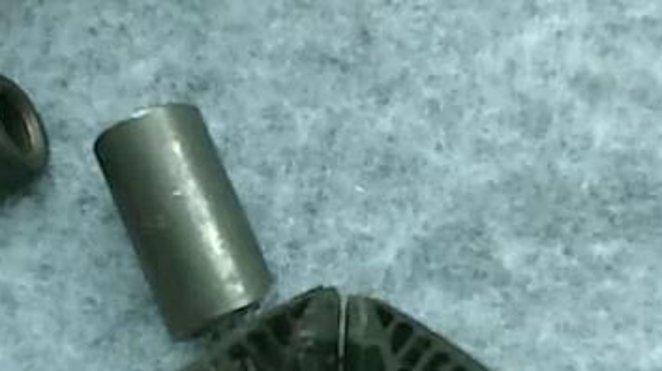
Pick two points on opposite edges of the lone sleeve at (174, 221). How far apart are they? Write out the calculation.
Real span ≈ 1.8 cm
Edge pixels: (130, 240), (237, 196)
Span in pixels = √((237 - 130)² + (240 - 196)²) = 116 px
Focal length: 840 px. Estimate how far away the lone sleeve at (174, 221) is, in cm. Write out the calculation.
Distance = focal length × real span / span in pixels = 840 × 1.8 / 116 = 13.0 cm
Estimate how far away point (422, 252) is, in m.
0.137
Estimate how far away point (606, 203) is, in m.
0.135
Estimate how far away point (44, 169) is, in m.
0.145
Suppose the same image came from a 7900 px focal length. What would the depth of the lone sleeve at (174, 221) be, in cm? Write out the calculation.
Distance = focal length × real span / span in pixels = 7900 × 1.8 / 116 = 122.6 cm
